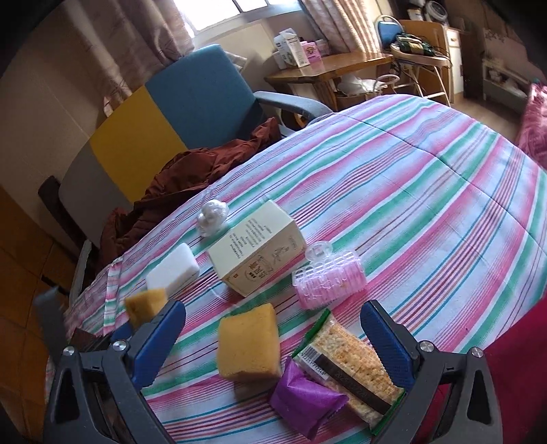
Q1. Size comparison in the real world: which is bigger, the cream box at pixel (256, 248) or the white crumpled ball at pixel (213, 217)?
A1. the cream box

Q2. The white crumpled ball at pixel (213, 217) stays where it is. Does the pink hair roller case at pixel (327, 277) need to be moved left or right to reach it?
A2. left

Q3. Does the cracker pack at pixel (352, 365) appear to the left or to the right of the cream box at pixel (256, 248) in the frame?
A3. right

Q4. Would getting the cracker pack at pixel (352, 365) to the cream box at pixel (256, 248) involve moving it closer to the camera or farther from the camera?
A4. farther

